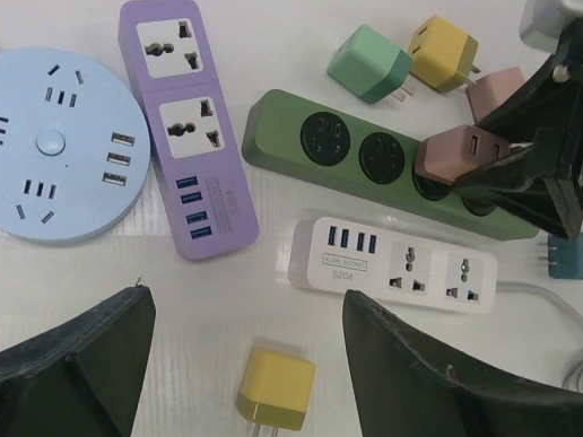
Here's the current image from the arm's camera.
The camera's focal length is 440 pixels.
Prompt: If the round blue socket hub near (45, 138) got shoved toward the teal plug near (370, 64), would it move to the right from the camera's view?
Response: Yes.

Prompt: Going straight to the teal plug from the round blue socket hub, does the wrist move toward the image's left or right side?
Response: Right.

